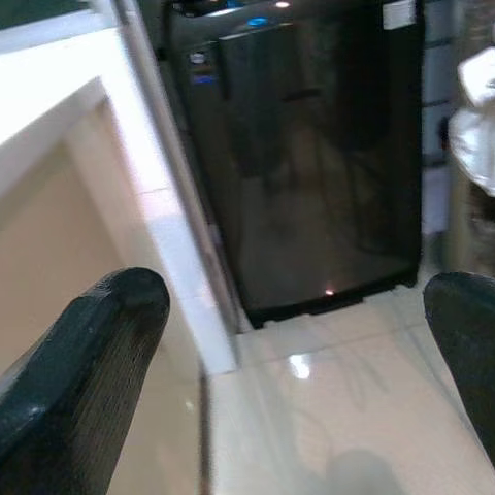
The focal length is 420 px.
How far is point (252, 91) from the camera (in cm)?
92.7
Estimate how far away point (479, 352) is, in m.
0.080
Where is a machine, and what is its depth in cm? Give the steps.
Position in the image: (311, 164)
Edges: (190, 163), (421, 163)
Apparent size = 421 - 190 = 231 px
Actual size: about 58.4 cm
Distance = focal length * actual size / apparent size = 420 * 58.4 / 231 = 106.2 cm
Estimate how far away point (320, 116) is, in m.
0.971
